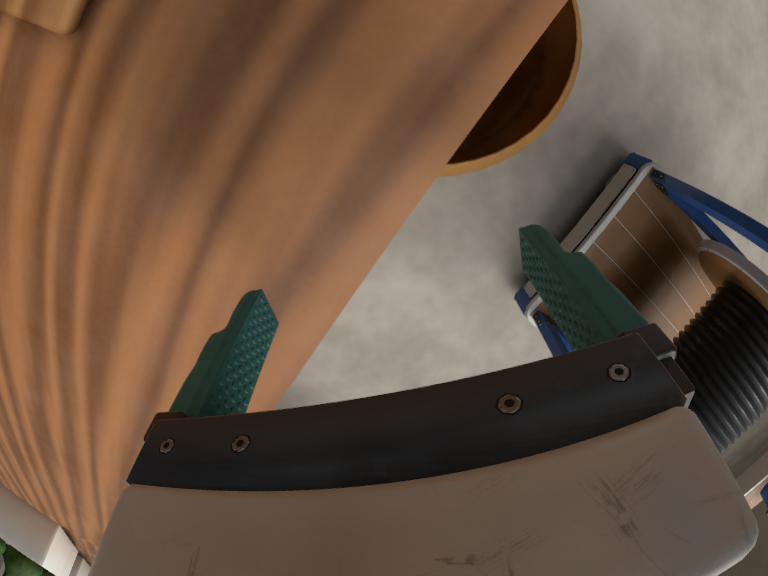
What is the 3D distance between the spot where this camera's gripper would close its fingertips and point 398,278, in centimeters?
89.5

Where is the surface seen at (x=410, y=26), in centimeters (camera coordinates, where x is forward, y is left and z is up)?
(13.4, -1.2, 11.6)

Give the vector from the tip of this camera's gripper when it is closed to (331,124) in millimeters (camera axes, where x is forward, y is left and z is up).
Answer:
(5, 27, 72)

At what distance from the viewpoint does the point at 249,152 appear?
0.537ft

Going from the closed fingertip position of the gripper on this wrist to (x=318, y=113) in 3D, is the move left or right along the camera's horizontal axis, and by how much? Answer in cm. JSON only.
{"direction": "left", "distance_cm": 3.3}

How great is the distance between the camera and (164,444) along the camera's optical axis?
6.6cm

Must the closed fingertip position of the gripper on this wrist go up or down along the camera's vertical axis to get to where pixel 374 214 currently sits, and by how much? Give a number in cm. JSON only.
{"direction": "up", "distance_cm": 3.3}

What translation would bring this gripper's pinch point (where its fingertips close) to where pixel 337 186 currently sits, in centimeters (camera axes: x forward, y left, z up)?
(2.1, 2.6, 4.5)

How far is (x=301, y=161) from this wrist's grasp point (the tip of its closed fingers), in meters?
0.073

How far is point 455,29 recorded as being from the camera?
134 millimetres

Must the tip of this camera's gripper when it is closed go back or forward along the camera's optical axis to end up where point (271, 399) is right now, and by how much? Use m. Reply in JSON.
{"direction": "forward", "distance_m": 0.099}

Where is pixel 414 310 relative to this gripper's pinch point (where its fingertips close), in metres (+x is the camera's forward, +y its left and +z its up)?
(0.949, -0.089, -0.072)

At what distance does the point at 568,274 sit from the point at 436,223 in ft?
2.875

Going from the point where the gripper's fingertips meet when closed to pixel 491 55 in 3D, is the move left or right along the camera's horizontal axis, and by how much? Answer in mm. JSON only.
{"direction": "right", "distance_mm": 46}

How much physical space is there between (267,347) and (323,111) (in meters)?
0.109

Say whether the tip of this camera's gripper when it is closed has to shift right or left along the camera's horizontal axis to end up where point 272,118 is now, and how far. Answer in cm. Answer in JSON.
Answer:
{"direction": "left", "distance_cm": 5.6}

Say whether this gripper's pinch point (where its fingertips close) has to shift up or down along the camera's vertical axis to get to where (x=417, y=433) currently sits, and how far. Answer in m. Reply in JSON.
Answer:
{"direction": "down", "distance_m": 0.028}

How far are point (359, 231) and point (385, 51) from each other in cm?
9.0

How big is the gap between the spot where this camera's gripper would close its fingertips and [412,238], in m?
0.844

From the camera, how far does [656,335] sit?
0.230 feet
